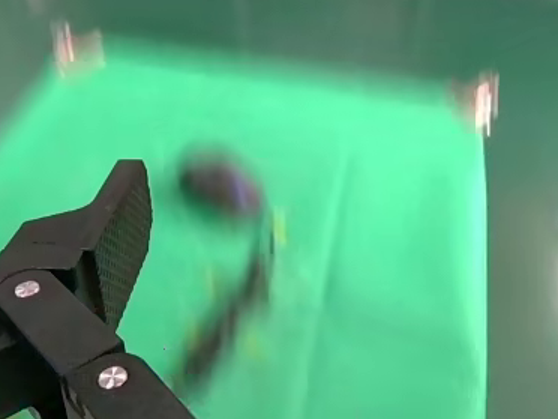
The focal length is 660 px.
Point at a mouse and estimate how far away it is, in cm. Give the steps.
Pixel: (215, 182)
Edge pixels: (182, 166), (261, 203)
Size in pixels = √((261 − 182)² + (203 − 166)²) = 87 px
Actual size ≈ 9.1 cm
Distance = focal length × actual size / size in pixels = 660 × 9.1 / 87 = 69.0 cm
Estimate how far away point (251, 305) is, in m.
0.561
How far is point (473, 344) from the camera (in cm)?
54.2
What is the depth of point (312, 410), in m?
0.502
